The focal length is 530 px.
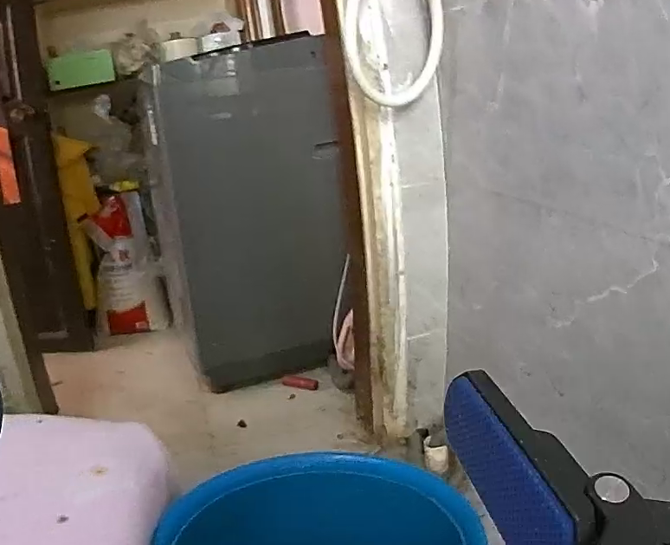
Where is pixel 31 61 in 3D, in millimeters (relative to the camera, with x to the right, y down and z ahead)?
(-909, -643, 1343)

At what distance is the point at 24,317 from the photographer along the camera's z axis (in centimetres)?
86.2

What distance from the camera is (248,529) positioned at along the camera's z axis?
473 mm

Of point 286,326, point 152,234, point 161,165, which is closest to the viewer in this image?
point 161,165

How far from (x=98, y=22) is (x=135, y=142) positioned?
23.04 inches

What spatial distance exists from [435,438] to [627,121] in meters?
0.74

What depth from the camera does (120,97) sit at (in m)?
1.58

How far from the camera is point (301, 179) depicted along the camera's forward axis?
1.26 metres

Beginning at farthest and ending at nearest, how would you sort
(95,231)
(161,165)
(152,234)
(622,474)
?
(152,234) > (95,231) > (161,165) > (622,474)

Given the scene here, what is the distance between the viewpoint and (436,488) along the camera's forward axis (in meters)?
0.45

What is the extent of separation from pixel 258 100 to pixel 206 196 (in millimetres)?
251

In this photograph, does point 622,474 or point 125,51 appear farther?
point 125,51

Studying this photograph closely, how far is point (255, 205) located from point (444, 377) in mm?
581

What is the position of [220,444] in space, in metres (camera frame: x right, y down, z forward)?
(-0.246, 0.394, 1.150)

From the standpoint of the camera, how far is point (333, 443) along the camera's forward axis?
44.58 inches

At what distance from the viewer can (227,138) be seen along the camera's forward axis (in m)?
1.16

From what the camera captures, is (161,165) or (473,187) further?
(161,165)

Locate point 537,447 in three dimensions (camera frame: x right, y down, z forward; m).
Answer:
(0.037, 0.031, 0.087)

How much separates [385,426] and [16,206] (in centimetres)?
122.7

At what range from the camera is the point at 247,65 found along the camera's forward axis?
113.4 cm

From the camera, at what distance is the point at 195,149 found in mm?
1141

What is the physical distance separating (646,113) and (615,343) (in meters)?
0.28
